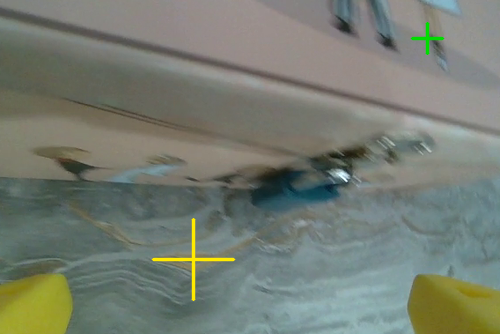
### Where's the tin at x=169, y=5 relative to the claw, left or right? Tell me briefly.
The answer is left.

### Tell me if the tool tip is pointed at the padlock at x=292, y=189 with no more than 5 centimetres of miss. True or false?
True.

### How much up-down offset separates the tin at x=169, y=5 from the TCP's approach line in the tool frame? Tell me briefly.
Shift 7.1 centimetres up to line up.

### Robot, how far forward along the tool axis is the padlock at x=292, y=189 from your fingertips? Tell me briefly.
About 3.9 centimetres along the axis.

